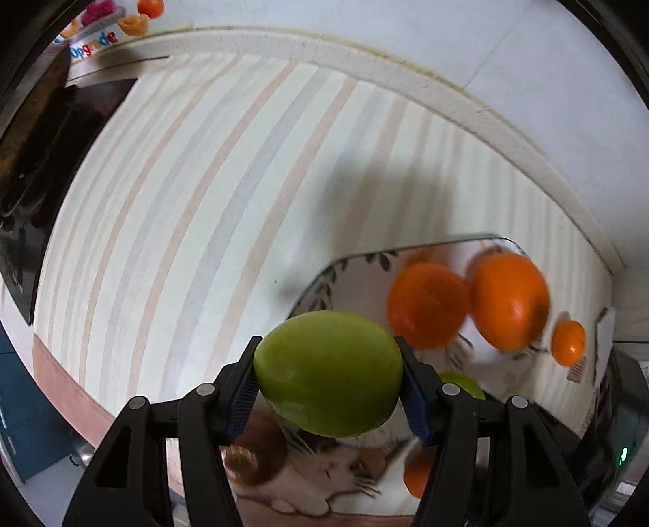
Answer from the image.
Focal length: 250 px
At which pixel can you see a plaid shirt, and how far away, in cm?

I can't see the plaid shirt here.

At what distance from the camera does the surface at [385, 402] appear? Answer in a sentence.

Relative to the camera, the surface at [385, 402] sits at a depth of 7.9 centimetres.

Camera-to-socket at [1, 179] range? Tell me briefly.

I don't see the socket anywhere in the frame.

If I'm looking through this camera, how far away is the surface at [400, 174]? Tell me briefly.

The depth of the surface at [400, 174] is 22.1 centimetres.

